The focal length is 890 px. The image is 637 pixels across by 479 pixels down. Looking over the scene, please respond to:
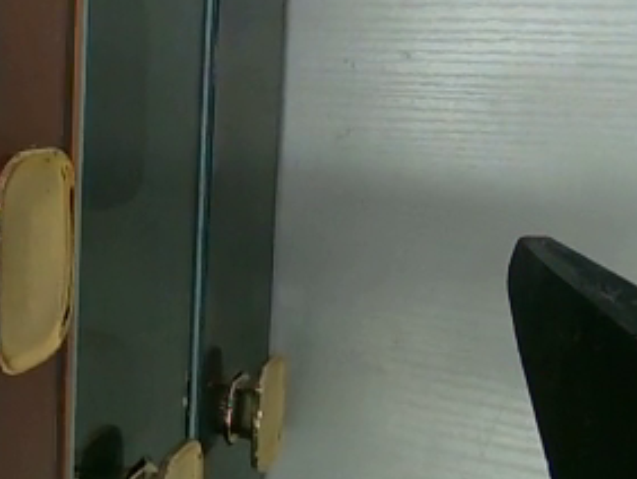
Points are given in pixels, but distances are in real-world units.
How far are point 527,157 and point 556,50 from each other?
0.130ft

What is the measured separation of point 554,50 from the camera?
1.035 feet

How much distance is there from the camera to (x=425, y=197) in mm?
335

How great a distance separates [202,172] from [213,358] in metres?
0.06

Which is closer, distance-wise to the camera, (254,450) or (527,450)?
(254,450)

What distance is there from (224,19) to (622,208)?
15.7 centimetres

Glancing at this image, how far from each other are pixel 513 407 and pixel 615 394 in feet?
0.77

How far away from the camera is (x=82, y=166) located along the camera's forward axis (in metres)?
0.19

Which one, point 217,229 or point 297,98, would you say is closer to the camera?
point 217,229

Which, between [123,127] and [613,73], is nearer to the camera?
[123,127]

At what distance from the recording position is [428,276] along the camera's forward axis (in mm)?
339

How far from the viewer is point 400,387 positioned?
13.67 inches

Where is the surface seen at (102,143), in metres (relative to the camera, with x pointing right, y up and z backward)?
(-0.049, 0.022, -0.198)

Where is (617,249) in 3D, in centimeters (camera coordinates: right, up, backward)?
(10.6, -0.3, -32.1)

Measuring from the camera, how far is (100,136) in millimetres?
196

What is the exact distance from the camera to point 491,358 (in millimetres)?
337

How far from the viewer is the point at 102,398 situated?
0.21m

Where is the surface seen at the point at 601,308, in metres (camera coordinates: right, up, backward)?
(0.035, -0.008, -0.112)

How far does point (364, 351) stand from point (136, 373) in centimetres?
13.4

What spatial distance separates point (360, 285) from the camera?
34.6 centimetres

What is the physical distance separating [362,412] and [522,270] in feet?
0.70

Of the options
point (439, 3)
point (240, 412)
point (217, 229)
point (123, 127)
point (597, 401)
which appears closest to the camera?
point (597, 401)

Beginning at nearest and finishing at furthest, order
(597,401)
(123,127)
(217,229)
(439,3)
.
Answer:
(597,401)
(123,127)
(217,229)
(439,3)
